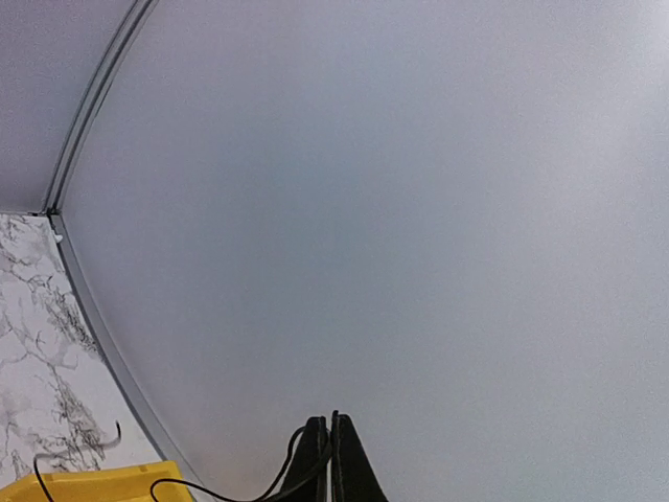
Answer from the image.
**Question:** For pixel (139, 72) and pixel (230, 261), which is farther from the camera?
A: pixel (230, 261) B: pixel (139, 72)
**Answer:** B

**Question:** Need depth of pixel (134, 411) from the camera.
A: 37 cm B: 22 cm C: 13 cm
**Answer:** A

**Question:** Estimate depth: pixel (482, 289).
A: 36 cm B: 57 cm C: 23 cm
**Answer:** C

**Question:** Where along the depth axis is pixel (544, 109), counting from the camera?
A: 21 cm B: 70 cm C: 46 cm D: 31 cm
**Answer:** A

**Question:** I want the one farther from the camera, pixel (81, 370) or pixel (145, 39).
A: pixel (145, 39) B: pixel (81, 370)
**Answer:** A

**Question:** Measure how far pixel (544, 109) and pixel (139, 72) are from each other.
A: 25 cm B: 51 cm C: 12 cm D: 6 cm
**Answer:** B

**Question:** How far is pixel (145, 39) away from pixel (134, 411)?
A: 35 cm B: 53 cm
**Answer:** B

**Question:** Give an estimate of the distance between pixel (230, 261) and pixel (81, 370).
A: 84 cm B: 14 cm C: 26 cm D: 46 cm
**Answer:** C

